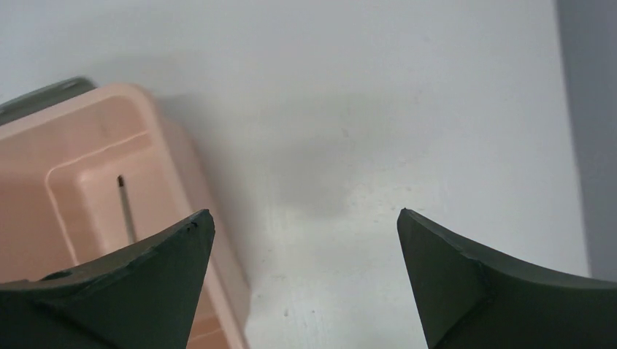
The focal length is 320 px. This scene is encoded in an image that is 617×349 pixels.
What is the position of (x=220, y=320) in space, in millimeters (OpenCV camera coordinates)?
(-74, 124, 265)

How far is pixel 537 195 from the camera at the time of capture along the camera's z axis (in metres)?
0.405

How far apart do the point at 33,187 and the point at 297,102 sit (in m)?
0.325

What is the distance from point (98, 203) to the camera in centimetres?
41.5

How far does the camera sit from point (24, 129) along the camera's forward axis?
28.3 centimetres

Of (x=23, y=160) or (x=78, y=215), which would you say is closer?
(x=23, y=160)

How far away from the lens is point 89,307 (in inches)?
2.57

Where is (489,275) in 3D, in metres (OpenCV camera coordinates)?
(0.043, 0.024, 0.075)

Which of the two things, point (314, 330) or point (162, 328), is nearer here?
point (162, 328)

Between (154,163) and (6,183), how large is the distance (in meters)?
0.144

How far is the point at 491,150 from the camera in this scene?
406 mm

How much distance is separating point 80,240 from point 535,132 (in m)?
0.597

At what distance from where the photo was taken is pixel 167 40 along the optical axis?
413mm

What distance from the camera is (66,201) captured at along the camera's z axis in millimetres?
393

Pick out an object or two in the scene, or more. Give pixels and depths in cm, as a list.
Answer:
- bin (66, 139): 33.1 cm

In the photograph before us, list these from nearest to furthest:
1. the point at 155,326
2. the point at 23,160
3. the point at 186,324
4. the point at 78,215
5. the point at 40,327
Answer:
the point at 40,327, the point at 155,326, the point at 186,324, the point at 23,160, the point at 78,215

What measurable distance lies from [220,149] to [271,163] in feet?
0.225

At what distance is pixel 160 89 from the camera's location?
41.3 centimetres
